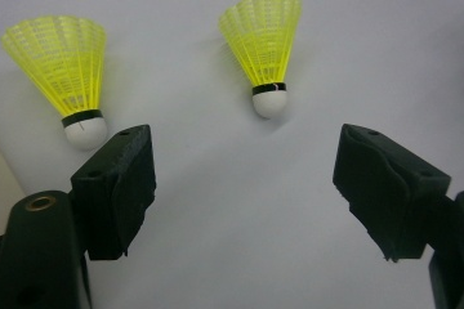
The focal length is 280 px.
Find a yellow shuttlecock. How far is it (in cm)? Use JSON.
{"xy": [53, 44], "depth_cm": 16.8}
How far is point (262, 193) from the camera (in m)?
0.207
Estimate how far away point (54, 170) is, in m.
0.195
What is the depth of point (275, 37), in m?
0.197
